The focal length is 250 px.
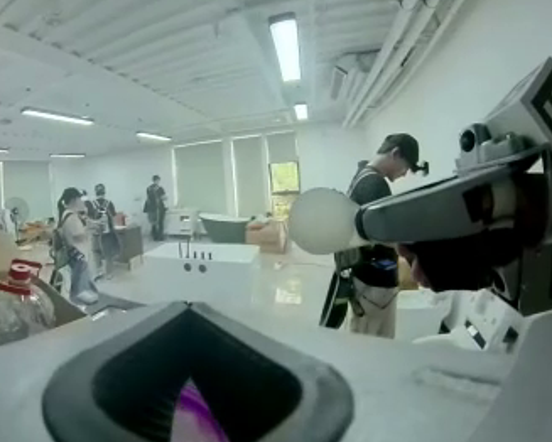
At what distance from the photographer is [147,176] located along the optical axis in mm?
4717

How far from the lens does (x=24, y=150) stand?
3.025 metres

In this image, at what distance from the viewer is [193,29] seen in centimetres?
150.8

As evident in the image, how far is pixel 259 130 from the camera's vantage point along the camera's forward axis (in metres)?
4.873

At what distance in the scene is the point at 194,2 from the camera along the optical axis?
1.371m

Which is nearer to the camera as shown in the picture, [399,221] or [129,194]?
[399,221]

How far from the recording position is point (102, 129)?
3.438m

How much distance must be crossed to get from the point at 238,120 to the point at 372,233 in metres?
4.827

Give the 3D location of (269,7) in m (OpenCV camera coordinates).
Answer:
(0.067, -1.578, 1.568)

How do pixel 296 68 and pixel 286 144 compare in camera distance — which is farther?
pixel 286 144

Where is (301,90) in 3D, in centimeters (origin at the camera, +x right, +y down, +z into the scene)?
(43.9, -179.3, 340.2)

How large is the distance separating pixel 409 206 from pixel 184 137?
5105mm

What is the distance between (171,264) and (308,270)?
6.150 ft

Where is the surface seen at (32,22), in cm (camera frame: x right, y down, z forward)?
(-168.3, -147.0, 93.3)

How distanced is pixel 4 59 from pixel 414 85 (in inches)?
166.60

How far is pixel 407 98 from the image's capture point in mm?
2880

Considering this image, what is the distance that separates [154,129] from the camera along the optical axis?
4138mm

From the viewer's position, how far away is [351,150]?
4.662 m

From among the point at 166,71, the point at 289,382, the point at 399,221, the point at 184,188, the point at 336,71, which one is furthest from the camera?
the point at 184,188

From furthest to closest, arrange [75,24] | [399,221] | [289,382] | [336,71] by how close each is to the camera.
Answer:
[336,71], [75,24], [399,221], [289,382]

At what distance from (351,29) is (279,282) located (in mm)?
2922

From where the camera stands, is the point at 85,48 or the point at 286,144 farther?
the point at 286,144

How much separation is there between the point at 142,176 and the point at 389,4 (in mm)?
4855
